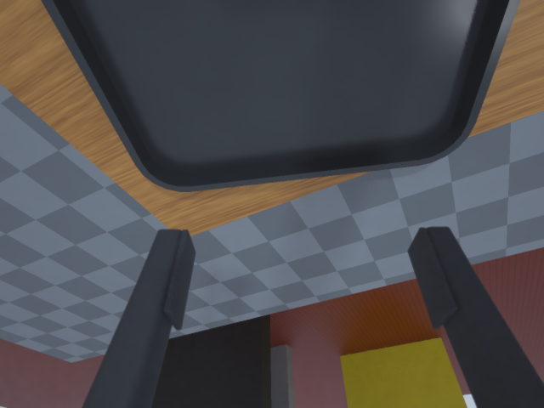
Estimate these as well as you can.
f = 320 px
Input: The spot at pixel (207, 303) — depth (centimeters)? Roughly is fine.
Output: 53 centimeters
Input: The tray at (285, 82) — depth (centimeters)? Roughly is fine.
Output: 26 centimeters
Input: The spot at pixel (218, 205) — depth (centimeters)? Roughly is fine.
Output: 36 centimeters
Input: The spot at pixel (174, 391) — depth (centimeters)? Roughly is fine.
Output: 168 centimeters
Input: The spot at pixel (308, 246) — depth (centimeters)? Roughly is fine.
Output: 42 centimeters
